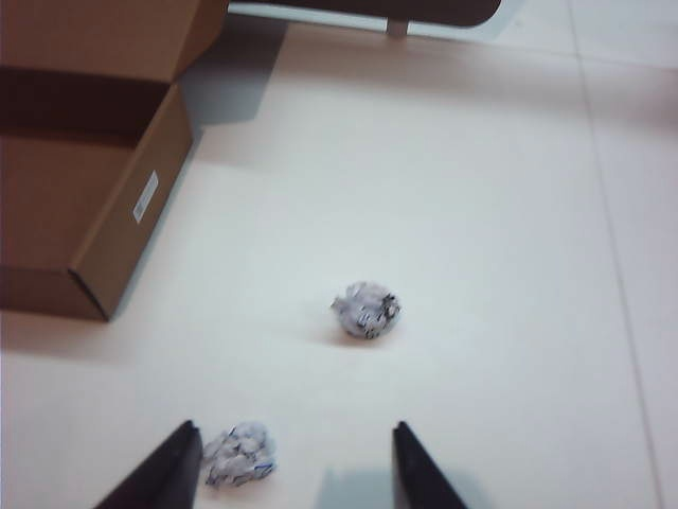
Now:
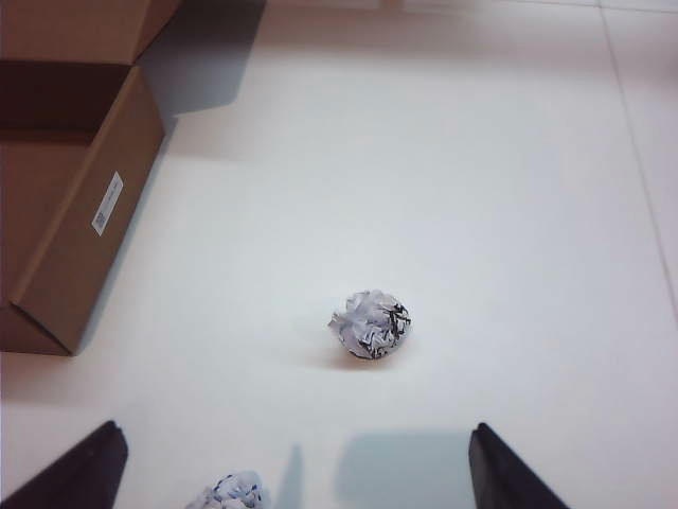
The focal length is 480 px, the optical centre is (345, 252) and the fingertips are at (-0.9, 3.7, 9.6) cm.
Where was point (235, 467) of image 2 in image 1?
[246, 418]
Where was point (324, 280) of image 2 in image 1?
[328, 272]
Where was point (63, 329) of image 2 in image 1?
[104, 297]
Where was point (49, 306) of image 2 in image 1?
[96, 277]
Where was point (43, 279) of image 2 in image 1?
[95, 253]
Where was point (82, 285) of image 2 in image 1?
[121, 263]
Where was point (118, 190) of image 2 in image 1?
[154, 186]
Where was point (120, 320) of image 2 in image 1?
[150, 295]
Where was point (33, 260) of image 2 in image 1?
[87, 237]
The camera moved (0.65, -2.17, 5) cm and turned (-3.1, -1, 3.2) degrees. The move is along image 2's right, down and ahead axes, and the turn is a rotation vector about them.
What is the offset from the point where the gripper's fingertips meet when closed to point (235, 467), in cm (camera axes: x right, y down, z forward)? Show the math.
Match in image 1: (246, 418)
Lens distortion: small
Without the rotation = (246, 418) rotated by (3.1, 1, -3.2) degrees = (265, 394)
Parallax in y = 394 - 467 = -73 px
Pixels from centre = 394 - 252 = 142 px
Depth = (focal length · move down - pixels from centre · move ahead) / parallax = (480 · (-2.17) - 142 · 5) / (-73) = (-1041.6 - 710) / (-73) = -1751.6 / (-73) = 24.0 cm
Right of the camera ≈ -5.4 cm
Down from the camera ≈ 10.6 cm
From the fingertips = (right, down, depth) - fingertips = (-5.4, 10.6, 24.0) - (-0.9, 3.7, 9.6) = (-4.5, 6.9, 14.4) cm
Is that point where the fingertips would close? no
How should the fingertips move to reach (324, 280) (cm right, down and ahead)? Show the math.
Match in image 1: (328, 272)
Lens distortion: small
Without the rotation = (328, 272) rotated by (3.1, 1, -3.2) degrees = (337, 247)
Parallax in y = 247 - 280 = -33 px
Pixels from centre = 247 - 252 = -5 px
Depth = (focal length · move down - pixels from centre · move ahead) / parallax = (480 · (-2.17) - (-5) · 5) / (-33) = (-1041.6 - (-25)) / (-33) = -1016.6 / (-33) = 30.8 cm
Right of the camera = (x - centre x) · depth / focal length = (324 - 345) · 30.8 / 480 = -1.3 cm
Down from the camera = (y - centre y) · depth / focal length = (280 - 252) · 30.8 / 480 = 1.8 cm
From the fingertips = (right, down, depth) - fingertips = (-1.3, 1.8, 30.8) - (-0.9, 3.7, 9.6) = (-0.4, -1.9, 21.2) cm
Is that point where the fingertips would close? no
